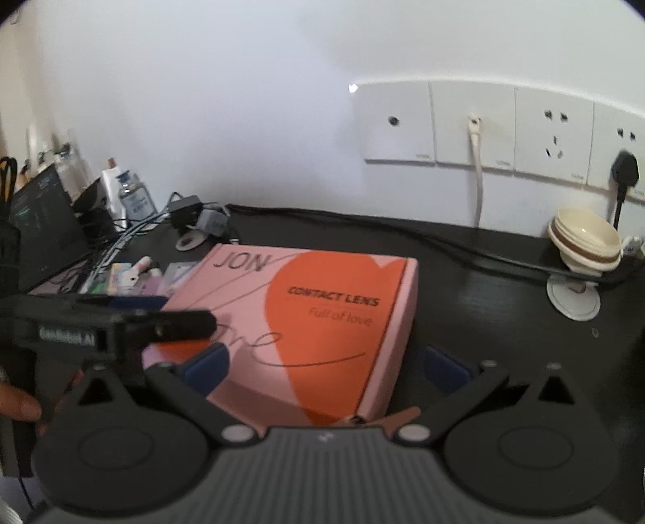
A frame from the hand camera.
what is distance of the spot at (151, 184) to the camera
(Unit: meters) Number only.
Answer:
0.580
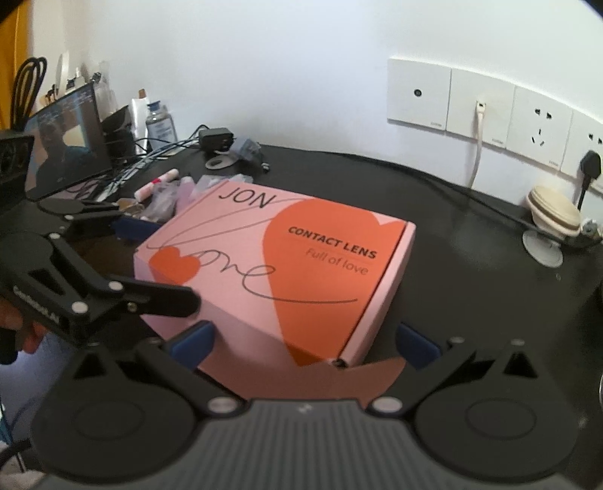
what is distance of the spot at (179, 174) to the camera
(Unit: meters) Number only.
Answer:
0.418
